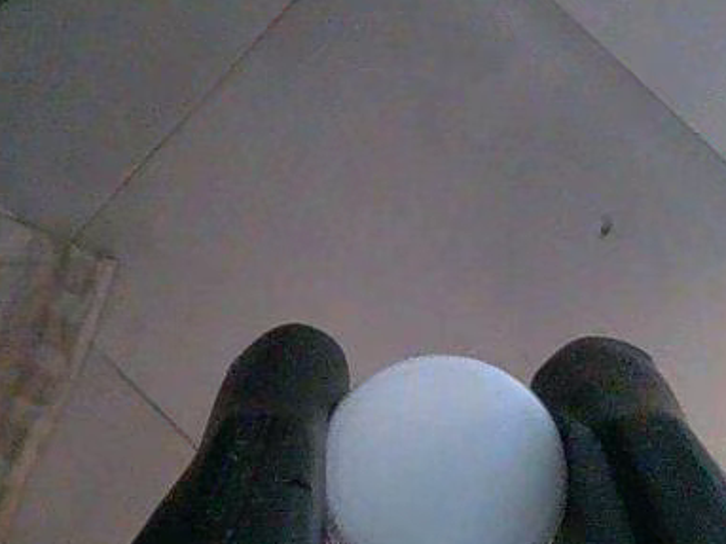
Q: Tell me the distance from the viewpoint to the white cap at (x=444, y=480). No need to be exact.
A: Close to 8 centimeters.
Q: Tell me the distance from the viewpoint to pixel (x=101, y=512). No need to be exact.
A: Close to 70 centimeters.
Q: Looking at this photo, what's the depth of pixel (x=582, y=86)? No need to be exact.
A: Depth: 69 centimeters.
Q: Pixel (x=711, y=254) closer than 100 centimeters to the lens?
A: Yep
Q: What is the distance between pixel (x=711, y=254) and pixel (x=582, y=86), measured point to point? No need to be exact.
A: 18 centimeters
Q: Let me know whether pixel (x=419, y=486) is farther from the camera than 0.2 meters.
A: Nope
